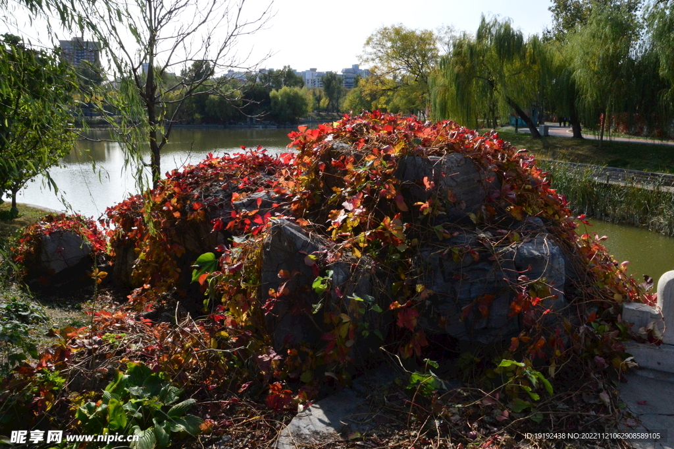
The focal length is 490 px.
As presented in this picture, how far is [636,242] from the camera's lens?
991cm

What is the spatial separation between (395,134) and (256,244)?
1274 mm

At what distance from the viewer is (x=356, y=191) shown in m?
3.21

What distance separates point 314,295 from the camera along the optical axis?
9.17ft

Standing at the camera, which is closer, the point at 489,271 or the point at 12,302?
the point at 489,271

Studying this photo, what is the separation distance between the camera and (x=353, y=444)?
2.35 m

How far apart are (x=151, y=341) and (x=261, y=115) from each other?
4546 mm

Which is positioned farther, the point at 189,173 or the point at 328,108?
the point at 328,108

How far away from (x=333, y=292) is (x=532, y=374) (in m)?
1.10

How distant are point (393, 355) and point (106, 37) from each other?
98.1 inches

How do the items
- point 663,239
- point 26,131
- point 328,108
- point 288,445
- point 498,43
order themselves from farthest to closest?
point 328,108
point 498,43
point 663,239
point 26,131
point 288,445

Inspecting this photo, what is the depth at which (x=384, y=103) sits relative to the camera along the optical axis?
28.6 meters

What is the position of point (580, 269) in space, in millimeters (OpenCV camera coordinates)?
(1611, 296, 3252)

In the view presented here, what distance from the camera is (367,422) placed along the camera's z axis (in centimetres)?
251

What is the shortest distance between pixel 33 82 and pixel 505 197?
3062 mm

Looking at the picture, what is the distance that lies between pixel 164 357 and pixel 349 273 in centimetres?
119

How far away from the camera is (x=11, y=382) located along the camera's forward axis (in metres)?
2.63

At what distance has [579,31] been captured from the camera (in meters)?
18.8

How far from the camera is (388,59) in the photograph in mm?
27531

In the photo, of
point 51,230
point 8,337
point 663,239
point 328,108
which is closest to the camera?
point 8,337

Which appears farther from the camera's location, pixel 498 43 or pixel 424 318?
pixel 498 43

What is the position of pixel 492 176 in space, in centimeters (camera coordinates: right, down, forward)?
(105, -33, 334)

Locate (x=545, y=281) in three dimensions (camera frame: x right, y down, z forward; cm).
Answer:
(119, 33, 280)
